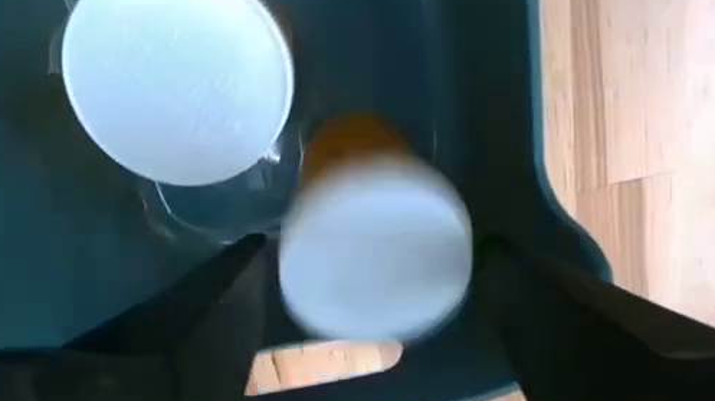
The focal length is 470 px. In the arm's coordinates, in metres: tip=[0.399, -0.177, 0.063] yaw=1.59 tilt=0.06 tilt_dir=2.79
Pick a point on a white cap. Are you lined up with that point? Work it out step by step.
White cap: pixel (373, 257)
Spot straight below the gripper: (382, 248)
Offset right in the image ≈ -0.004 m
Offset up in the image ≈ 0.007 m
Image right, in the arm's axes = (cos(yaw), sin(yaw)) = (cos(1.59), sin(1.59)) = (-0.019, 1.000)
Image up, in the arm's axes = (-sin(yaw), cos(yaw)) = (-1.000, -0.019)
Move = offset right * image right + offset up * image up = -0.004 * (-0.019, 1.000) + 0.007 * (-1.000, -0.019) = (-0.007, -0.004) m
New position = tip + move = (0.399, -0.177) + (-0.007, -0.004) = (0.392, -0.181) m
Length of the move = sqrt((-0.007)^2 + (-0.004)^2) = 0.008 m
Lined up (within 0.02 m)? 0.008 < 0.02, so yes
